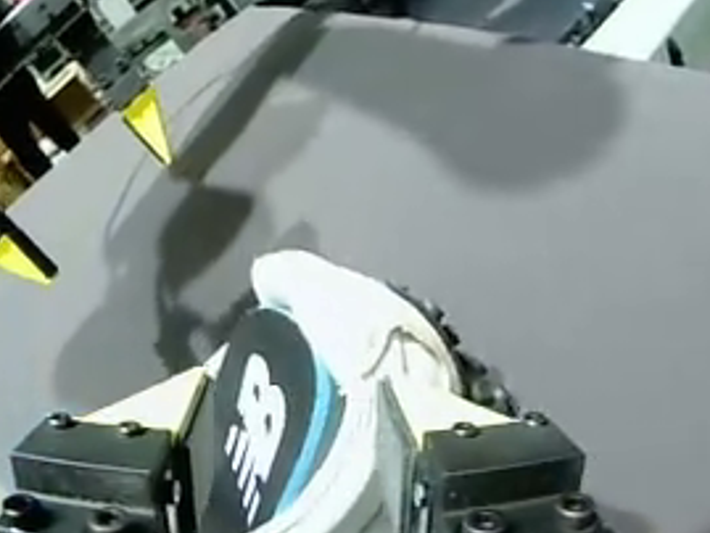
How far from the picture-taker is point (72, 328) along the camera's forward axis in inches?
17.86

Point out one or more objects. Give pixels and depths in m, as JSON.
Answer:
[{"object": "sneaker", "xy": [291, 465], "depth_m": 0.165}]

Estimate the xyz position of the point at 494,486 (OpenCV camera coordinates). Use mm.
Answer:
(21, 34, 79)

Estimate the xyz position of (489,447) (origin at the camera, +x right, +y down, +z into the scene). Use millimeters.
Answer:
(22, 30, 85)

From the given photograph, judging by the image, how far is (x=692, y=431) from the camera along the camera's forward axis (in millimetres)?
181

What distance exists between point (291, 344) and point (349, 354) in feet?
0.085

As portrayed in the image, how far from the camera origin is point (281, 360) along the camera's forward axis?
18.3 cm

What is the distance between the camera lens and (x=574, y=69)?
1.150ft

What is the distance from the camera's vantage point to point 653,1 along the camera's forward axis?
69.4cm

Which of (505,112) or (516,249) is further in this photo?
(505,112)

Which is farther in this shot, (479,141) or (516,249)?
(479,141)

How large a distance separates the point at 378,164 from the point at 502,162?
0.317ft

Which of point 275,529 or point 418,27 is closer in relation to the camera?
point 275,529

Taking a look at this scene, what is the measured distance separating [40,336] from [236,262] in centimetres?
23.5

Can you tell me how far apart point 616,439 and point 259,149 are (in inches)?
15.71

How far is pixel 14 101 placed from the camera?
0.253m

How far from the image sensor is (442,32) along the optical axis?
1.560 feet

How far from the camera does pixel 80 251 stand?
55.1 centimetres
